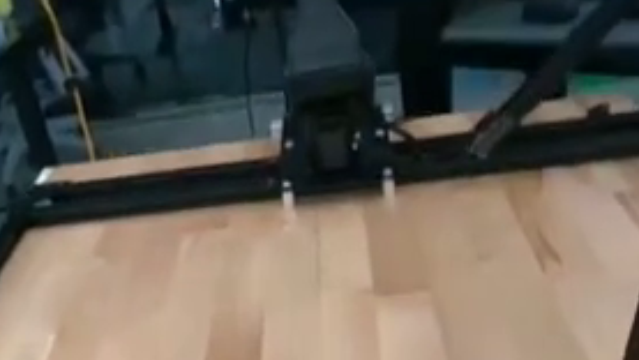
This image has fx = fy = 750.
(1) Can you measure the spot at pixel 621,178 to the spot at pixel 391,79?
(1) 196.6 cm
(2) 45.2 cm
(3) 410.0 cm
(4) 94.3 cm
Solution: (2)
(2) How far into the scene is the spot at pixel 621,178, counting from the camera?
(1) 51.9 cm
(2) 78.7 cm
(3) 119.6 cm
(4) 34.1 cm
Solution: (2)
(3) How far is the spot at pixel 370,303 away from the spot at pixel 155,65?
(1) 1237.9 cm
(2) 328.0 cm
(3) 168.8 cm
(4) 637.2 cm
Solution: (2)
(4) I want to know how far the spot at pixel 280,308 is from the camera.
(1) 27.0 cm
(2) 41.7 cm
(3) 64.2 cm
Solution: (3)
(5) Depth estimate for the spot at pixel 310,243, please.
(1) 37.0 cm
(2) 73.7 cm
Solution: (2)
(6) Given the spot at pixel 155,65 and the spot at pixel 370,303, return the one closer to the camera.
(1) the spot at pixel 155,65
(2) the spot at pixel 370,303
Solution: (2)
